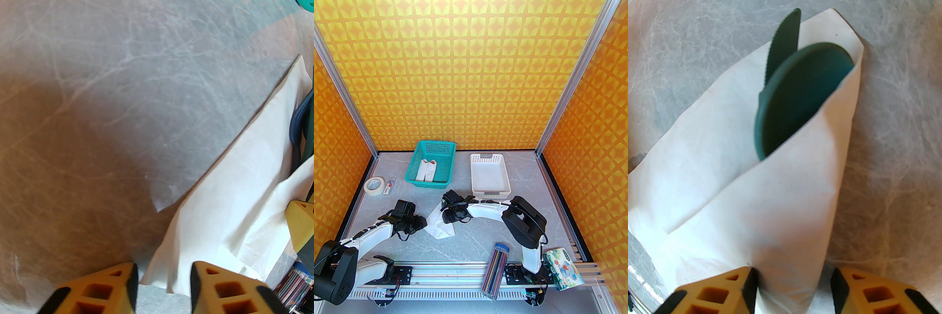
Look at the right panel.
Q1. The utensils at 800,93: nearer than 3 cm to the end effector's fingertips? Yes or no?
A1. no

